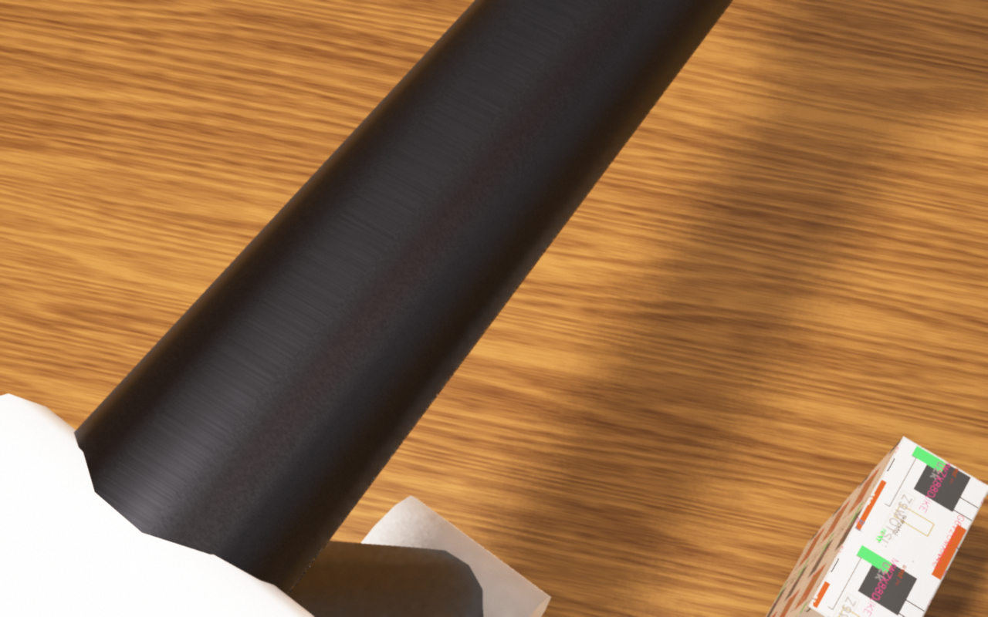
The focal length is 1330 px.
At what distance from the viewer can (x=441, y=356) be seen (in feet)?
0.864

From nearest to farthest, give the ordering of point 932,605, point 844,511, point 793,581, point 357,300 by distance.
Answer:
point 357,300 < point 844,511 < point 793,581 < point 932,605

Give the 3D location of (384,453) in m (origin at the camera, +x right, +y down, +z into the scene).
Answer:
(-0.021, 0.028, 0.256)

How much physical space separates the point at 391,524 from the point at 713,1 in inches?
10.86

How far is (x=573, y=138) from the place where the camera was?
0.948ft

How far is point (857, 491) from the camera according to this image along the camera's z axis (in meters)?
0.624

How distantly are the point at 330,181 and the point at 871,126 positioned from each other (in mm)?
646

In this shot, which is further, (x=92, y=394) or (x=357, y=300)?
(x=92, y=394)

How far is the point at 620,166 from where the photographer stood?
834mm

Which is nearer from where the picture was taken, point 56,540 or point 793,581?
point 56,540

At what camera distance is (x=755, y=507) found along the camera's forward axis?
0.745 metres

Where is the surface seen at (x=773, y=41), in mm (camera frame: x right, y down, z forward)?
(183, -175, 873)

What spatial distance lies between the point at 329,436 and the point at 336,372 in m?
0.012

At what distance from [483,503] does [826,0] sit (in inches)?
16.27

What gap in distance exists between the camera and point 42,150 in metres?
0.834

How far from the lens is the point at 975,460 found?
75.7 cm

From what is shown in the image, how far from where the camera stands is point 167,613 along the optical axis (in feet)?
0.678

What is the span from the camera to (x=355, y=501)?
0.252 meters

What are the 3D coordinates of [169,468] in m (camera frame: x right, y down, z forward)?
(-0.055, 0.027, 0.226)

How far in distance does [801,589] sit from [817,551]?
40 mm

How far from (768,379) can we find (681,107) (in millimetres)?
190

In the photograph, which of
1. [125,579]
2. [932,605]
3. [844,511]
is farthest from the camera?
[932,605]
